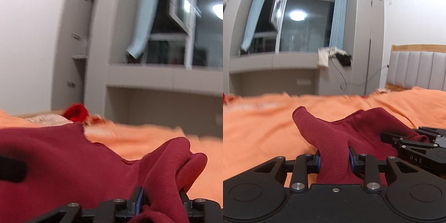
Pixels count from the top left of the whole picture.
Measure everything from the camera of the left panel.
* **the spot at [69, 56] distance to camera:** 241.5 centimeters
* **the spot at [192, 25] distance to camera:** 232.8 centimeters
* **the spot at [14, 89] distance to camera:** 189.4 centimeters
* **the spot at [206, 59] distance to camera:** 237.4 centimeters
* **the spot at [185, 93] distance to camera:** 223.2 centimeters
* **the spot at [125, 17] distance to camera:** 227.6 centimeters
